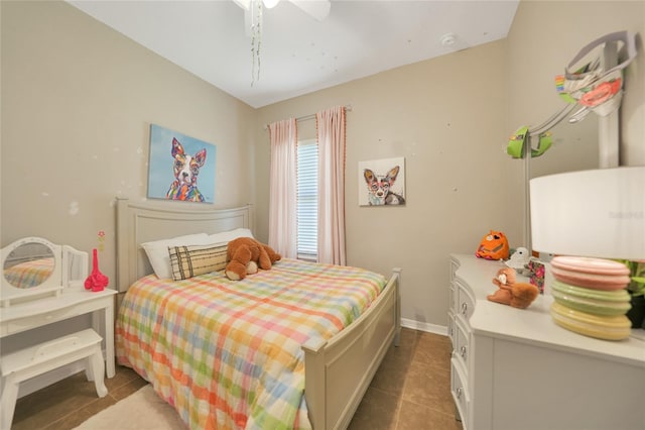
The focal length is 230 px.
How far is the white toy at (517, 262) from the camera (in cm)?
149.2
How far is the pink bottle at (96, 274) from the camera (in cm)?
171.7
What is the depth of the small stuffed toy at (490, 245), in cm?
187.7
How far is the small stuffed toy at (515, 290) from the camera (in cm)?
92.4
